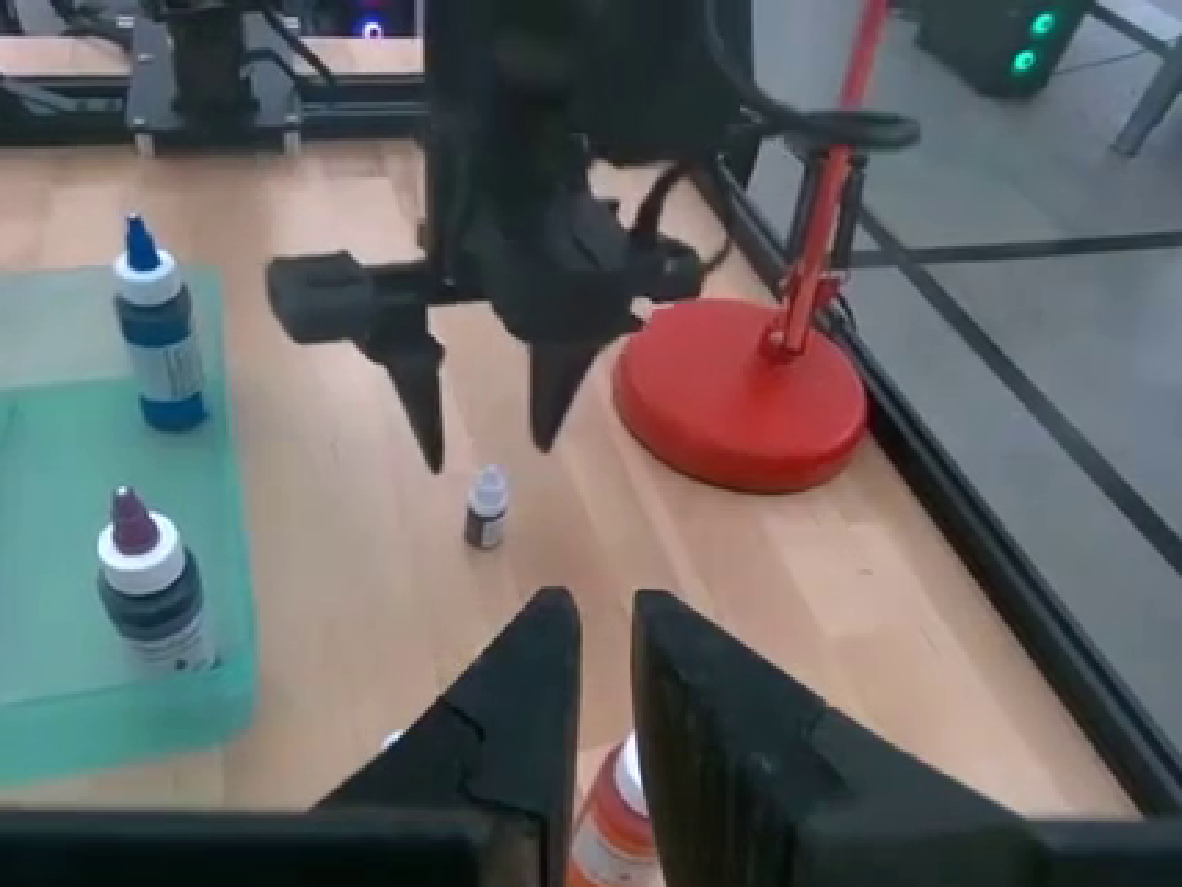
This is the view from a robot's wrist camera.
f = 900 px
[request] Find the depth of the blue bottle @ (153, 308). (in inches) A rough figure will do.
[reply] Looks like 17 in.
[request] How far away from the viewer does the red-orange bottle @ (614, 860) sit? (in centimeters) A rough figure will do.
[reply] I'd say 31 cm.
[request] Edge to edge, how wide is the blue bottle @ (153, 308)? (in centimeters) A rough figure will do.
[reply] 3 cm
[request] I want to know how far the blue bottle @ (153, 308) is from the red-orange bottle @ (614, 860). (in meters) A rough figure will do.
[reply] About 0.31 m.
